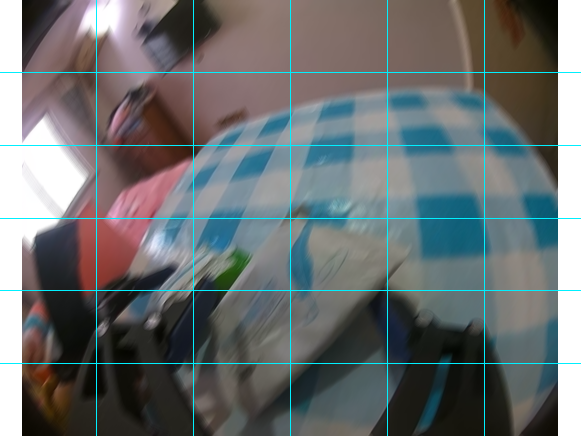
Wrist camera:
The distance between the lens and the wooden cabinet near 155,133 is 152.7 cm.
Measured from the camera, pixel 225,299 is 13.2 cm away.
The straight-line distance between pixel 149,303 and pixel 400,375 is 27.6 cm.
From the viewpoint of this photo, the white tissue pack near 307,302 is 10.1 cm away.
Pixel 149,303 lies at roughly 20.6 cm from the camera.
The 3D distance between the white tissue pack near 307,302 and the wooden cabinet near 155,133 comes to 212.9 cm.
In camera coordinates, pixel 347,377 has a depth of 9.5 cm.
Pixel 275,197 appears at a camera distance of 21.9 cm.
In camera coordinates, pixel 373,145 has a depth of 20.6 cm.
